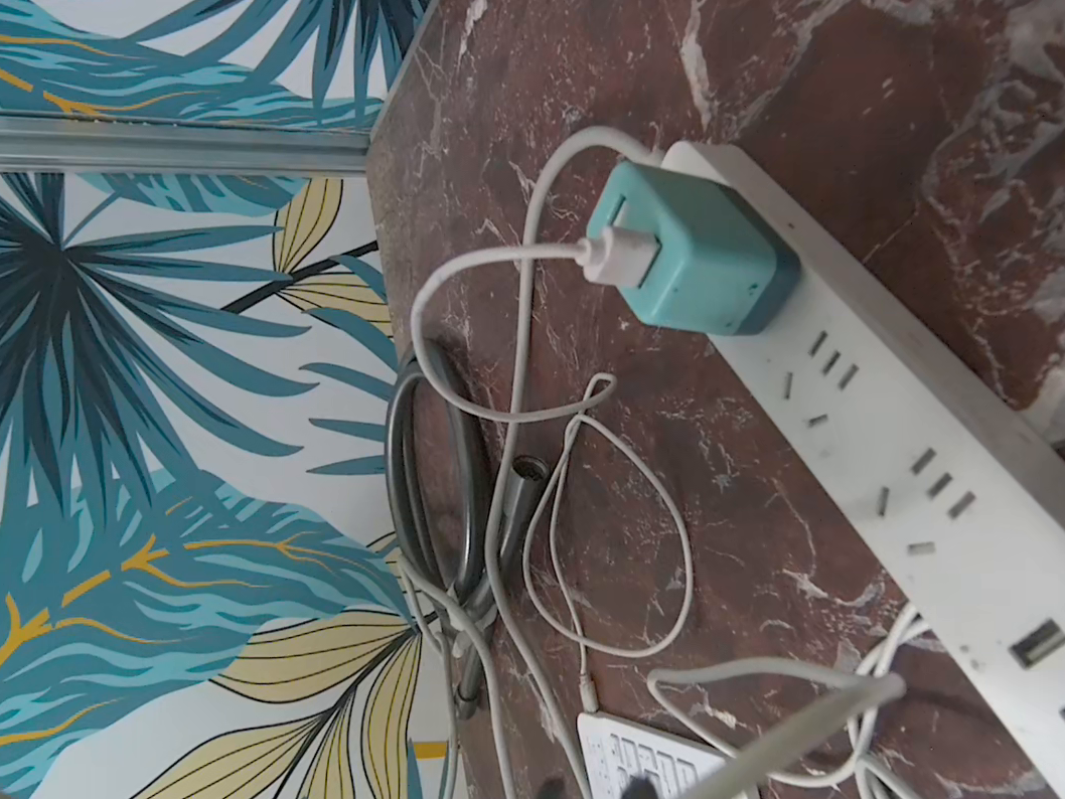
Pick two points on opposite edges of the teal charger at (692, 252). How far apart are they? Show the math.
Real size ≈ 4.1 cm
Edge pixels: (675, 328), (709, 180)
Size in pixels = sqrt((709 - 675)^2 + (328 - 180)^2) = 152 px
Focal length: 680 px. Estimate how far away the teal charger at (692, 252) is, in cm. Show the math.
Depth = focal length * real size / size in pixels = 680 * 4.1 / 152 = 18.3 cm
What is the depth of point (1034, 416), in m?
0.167
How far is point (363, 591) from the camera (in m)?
0.691
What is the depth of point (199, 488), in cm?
62.5
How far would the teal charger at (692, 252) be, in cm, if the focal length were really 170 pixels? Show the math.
Depth = focal length * real size / size in pixels = 170 * 4.1 / 152 = 4.6 cm
